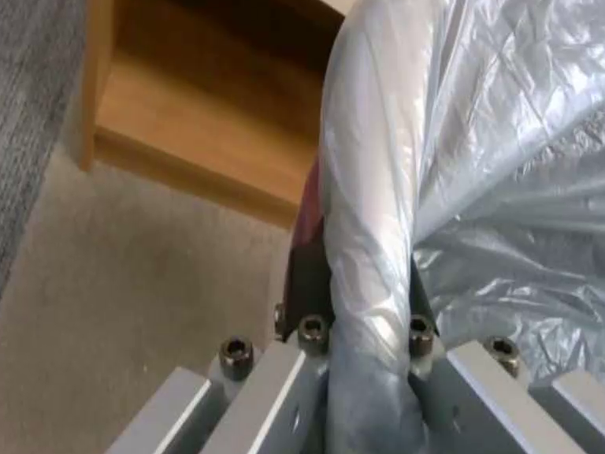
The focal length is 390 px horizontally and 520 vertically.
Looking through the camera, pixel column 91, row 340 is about 39.7 centimetres away.
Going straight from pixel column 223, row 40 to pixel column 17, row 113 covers 25.9 centimetres.
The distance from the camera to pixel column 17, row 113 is 44.2 centimetres.
